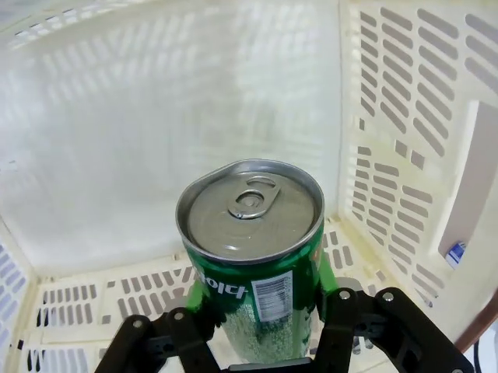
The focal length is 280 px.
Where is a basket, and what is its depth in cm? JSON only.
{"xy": [130, 97], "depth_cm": 19.5}
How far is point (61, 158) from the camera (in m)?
0.20
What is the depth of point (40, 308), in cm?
22.3
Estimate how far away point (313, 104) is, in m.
0.23
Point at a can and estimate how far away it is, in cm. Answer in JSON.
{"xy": [250, 217], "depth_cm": 10.0}
